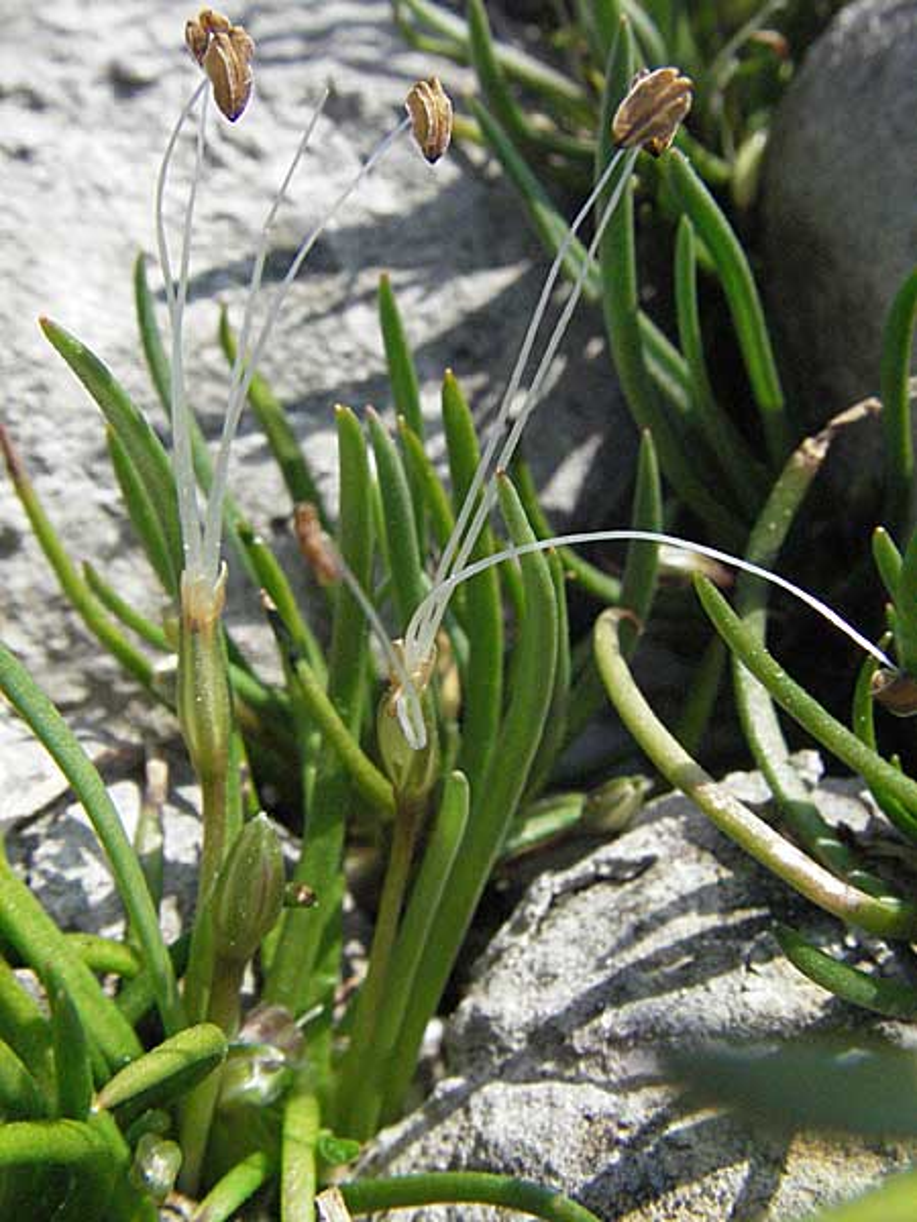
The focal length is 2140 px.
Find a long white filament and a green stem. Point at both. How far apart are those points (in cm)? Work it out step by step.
Long white filament: pixel (528, 406), depth ≈ 4.5 cm
Green stem: pixel (378, 974), depth ≈ 5.1 cm
Difference in the image plane ≈ 1.3 cm
Depth difference = 5.1 - 4.5 = 0.6 cm
Total distance = sqrt(difference in the image plane^2 + depth difference^2) = sqrt(1.3^2 + 0.6^2) = 1.4 cm
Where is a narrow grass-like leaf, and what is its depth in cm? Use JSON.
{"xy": [490, 793], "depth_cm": 5.0}
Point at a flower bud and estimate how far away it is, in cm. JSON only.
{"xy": [249, 891], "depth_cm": 4.6}
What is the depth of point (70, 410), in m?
0.06
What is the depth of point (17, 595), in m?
0.06
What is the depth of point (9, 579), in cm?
6.1
